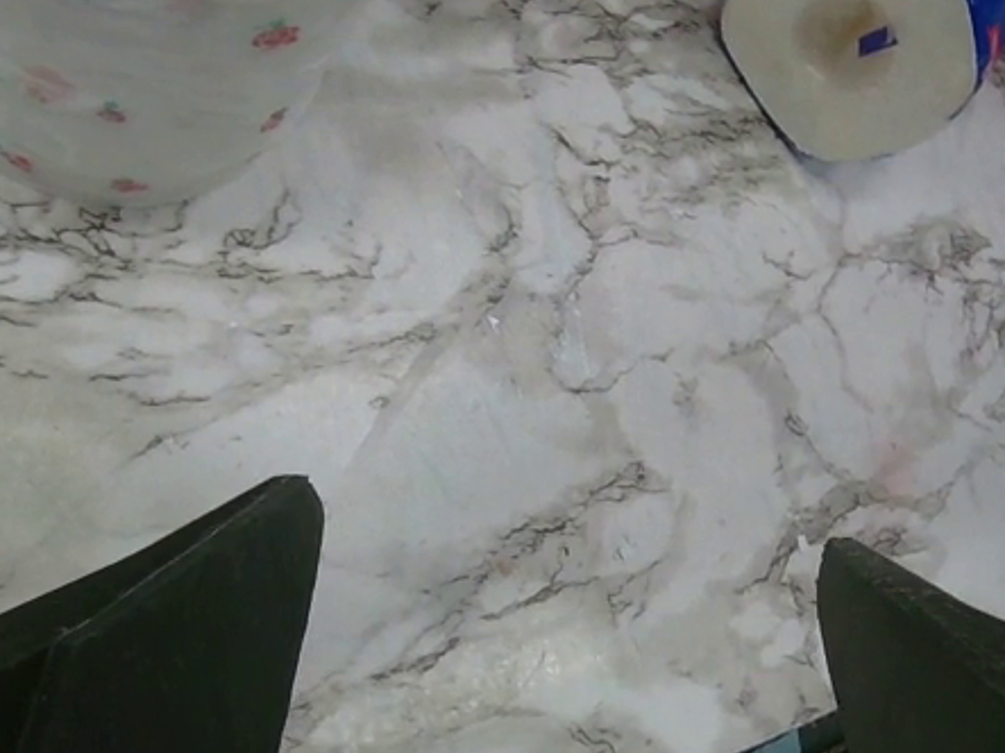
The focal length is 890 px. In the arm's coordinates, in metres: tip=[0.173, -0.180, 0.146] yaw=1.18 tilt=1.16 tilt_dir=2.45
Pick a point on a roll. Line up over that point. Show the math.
Roll: at (874, 5)
Where the gripper would land: (312, 585)
Gap right in the picture ≈ 0.177 m
Gap up in the picture ≈ 0.221 m
Picture right, in the arm's axes = (cos(yaw), sin(yaw)) = (cos(1.18), sin(1.18)) = (0.381, 0.925)
Picture up, in the arm's axes = (-sin(yaw), cos(yaw)) = (-0.925, 0.381)
Move = gap right × picture right + gap up × picture up = 0.177 × (0.381, 0.925) + 0.221 × (-0.925, 0.381) = (-0.137, 0.248) m
New position = tip + move = (0.173, -0.180) + (-0.137, 0.248) = (0.036, 0.068) m
Length of the move = √((-0.137)² + 0.248²) = 0.283 m
Lined up before moving (within 0.02 m)? 0.283 ≥ 0.02, so no
